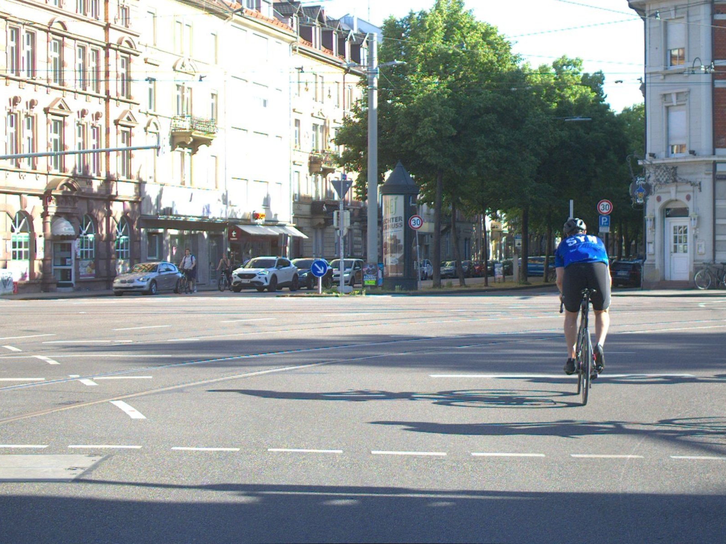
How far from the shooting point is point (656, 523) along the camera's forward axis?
333 inches

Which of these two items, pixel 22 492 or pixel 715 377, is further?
pixel 715 377

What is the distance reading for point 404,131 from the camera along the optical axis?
68708mm

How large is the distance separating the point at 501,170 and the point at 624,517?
198 ft

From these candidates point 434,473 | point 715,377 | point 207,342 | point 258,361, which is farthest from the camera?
point 207,342

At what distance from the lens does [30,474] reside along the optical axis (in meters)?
9.47

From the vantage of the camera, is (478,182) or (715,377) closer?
(715,377)

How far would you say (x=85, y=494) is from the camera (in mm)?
8876

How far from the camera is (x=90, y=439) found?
11370 mm

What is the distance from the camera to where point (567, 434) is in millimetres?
12189

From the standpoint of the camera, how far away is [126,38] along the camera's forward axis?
242 ft

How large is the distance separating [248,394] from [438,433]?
3.13 m

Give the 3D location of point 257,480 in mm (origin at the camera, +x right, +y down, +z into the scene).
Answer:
(-652, 1281, 9614)

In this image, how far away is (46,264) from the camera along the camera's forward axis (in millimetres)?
67169

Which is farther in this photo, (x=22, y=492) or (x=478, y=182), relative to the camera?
(x=478, y=182)

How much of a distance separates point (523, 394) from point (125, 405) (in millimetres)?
3995

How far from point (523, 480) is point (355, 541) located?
7.04 ft

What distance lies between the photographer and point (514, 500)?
9059 mm

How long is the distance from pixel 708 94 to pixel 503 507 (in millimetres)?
51039

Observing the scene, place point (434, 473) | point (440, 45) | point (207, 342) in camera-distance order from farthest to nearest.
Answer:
1. point (440, 45)
2. point (207, 342)
3. point (434, 473)

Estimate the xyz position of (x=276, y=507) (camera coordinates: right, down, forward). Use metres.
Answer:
(-0.48, 1.31, 8.67)

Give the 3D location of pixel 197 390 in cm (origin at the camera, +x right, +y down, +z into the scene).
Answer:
(-162, 115, 1522)

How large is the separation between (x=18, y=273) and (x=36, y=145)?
598cm
